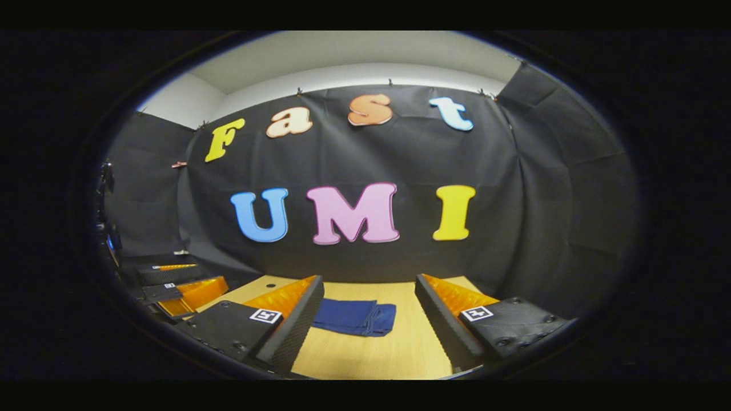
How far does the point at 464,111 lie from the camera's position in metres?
0.663

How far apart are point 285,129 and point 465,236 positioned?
98.5cm

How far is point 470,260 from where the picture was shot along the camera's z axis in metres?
0.735

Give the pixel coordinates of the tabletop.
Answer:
(371, 357)

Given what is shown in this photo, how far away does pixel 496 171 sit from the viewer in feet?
2.218

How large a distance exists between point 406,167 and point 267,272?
2.872 feet

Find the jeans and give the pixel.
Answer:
(354, 317)

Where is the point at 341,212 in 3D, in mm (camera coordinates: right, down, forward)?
(-103, 12, 734)

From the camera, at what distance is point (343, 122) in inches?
27.48

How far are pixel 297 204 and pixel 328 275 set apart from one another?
392mm

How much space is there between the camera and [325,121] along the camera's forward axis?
27.51 inches

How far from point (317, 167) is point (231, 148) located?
0.552 metres

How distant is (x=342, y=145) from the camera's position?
700 mm

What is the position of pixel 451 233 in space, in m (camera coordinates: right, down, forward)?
(0.364, 0.113, 0.720)

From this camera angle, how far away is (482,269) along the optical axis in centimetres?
71.5

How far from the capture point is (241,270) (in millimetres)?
779
